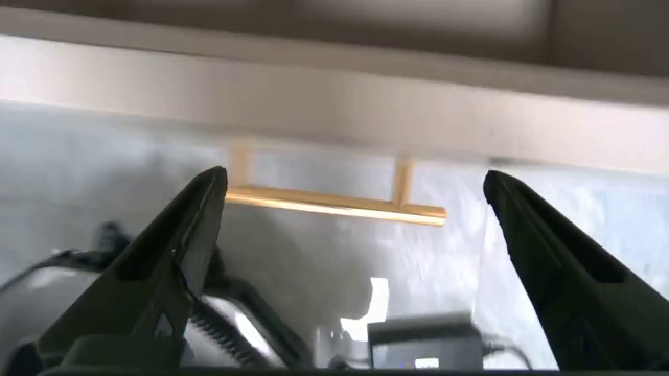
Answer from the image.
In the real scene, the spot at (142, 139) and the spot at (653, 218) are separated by 961 mm, point to point.
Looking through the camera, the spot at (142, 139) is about 632 mm away.
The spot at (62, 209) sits 641 mm from the camera.
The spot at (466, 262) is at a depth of 640 mm.
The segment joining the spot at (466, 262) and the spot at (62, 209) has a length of 767 mm.
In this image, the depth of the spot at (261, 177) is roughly 635 mm.
